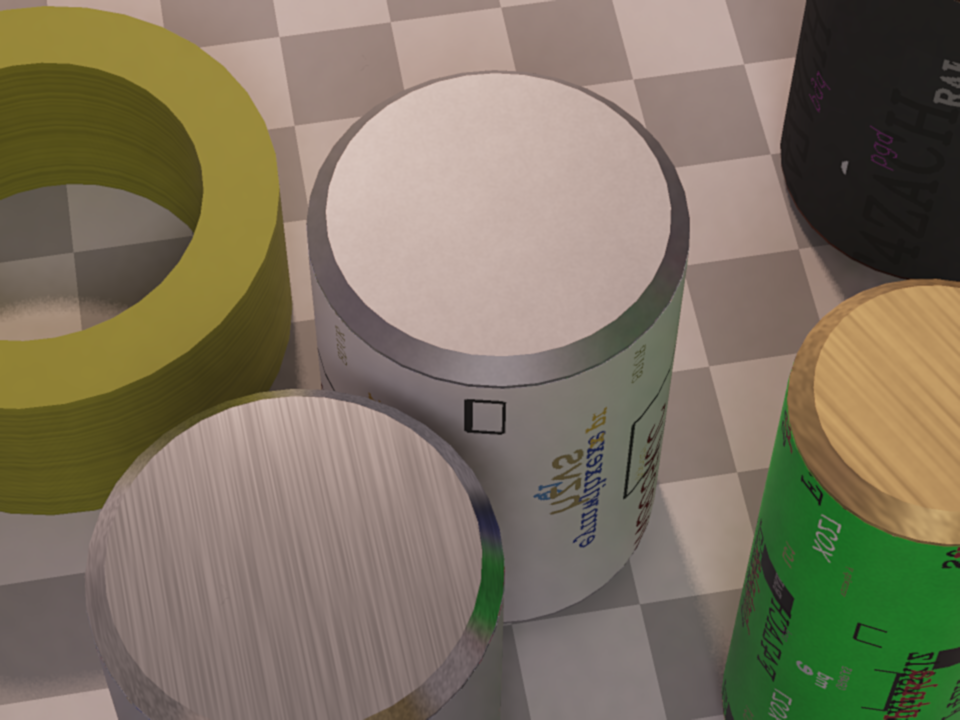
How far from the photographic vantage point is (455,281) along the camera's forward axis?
453mm

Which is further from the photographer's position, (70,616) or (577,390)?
(70,616)

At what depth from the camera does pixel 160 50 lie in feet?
1.840

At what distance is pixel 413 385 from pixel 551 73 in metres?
0.186

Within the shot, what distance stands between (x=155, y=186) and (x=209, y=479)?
17.4 cm

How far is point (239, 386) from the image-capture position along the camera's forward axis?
1.801ft

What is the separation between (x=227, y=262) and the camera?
53.0 cm

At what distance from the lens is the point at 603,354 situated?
449mm

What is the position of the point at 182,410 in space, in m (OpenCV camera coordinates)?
(-0.066, 0.011, 0.534)

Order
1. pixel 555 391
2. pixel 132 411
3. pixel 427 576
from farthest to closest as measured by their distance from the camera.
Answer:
pixel 132 411 → pixel 555 391 → pixel 427 576

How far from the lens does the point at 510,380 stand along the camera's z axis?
0.446 meters

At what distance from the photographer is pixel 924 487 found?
1.323ft

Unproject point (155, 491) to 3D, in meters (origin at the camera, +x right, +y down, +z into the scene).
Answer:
(-0.058, 0.023, 0.429)

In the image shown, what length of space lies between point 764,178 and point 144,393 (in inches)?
6.81

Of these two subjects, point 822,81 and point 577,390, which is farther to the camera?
point 822,81

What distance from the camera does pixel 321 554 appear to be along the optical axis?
1.388 ft

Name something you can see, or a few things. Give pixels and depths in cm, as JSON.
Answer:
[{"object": "can", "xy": [512, 305], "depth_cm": 45.0}]

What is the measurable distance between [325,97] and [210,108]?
6.7 centimetres
